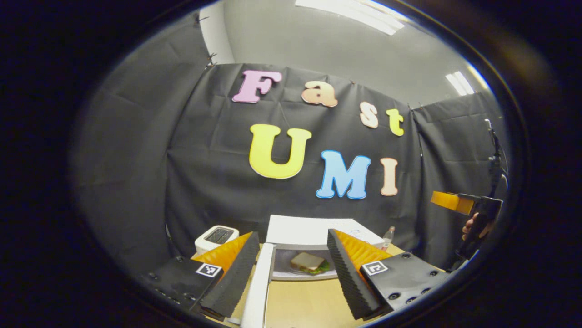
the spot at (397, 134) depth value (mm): 968
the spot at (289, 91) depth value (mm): 867
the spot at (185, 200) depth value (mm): 671
